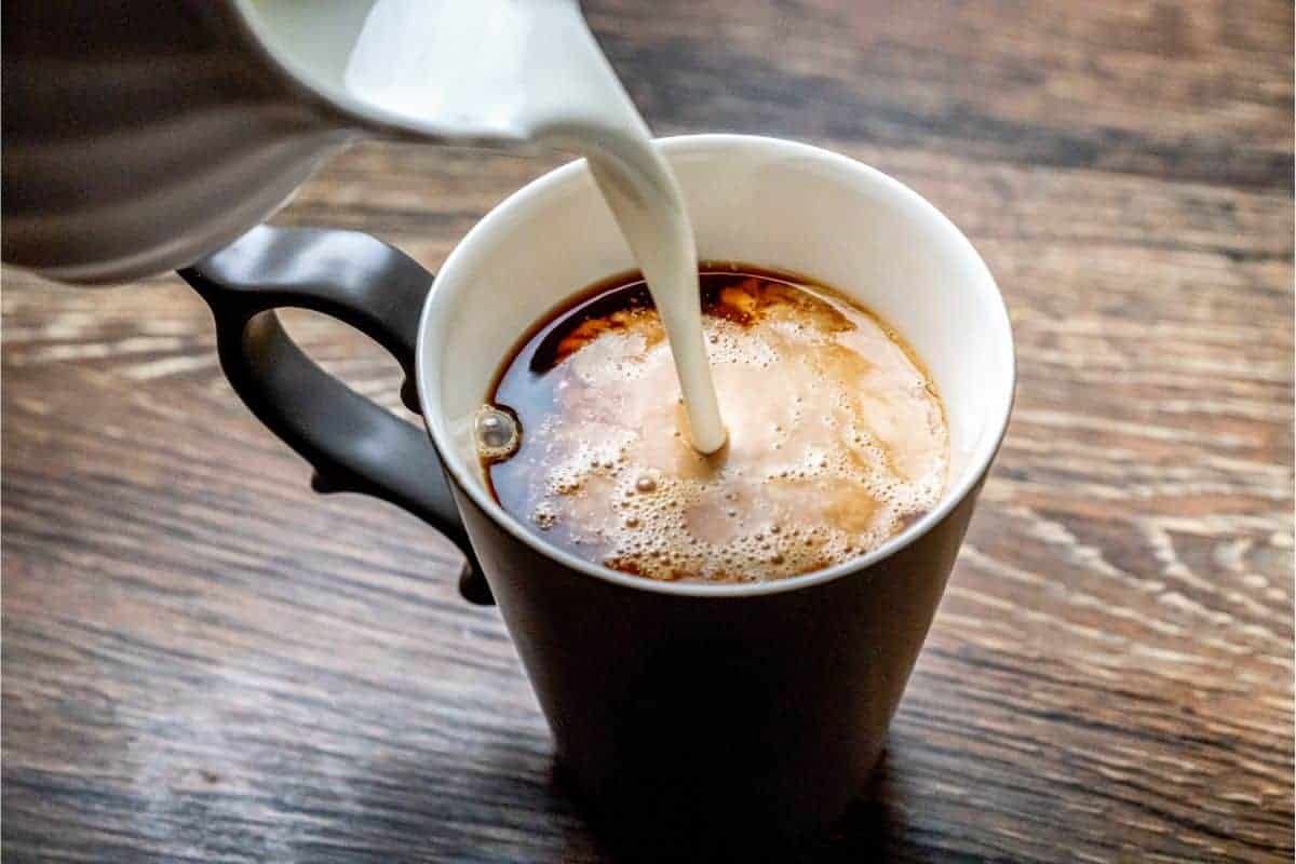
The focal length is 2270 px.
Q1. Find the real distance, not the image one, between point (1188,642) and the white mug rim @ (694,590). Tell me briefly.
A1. roughly 5.3 inches

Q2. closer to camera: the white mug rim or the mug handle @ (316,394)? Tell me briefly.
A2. The white mug rim, by the look of it.

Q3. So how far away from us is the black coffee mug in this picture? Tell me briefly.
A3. Maybe 12.6 inches.

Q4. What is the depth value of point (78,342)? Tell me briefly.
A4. 17.8 inches, roughly.

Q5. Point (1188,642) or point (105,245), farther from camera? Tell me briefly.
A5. Looks like point (1188,642).

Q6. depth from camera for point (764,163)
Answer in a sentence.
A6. Its depth is about 14.2 inches.

